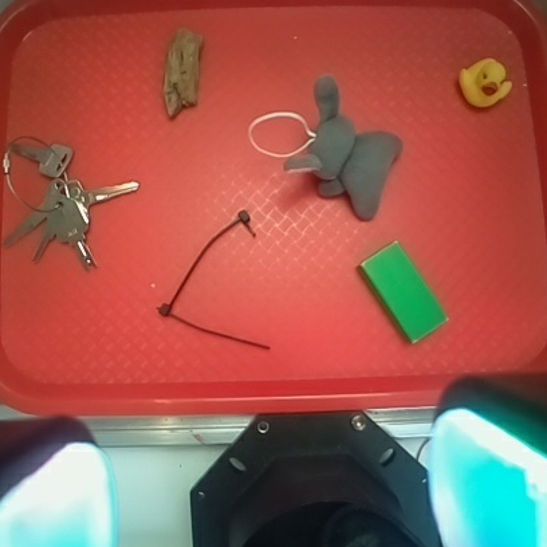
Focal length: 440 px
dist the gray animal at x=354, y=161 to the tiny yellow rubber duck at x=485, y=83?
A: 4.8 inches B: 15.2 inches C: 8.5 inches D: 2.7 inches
A
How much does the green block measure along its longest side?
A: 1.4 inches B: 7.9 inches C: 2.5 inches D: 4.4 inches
C
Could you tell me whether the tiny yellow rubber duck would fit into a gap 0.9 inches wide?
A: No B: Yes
A
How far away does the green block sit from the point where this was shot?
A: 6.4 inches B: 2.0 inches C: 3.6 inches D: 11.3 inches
D
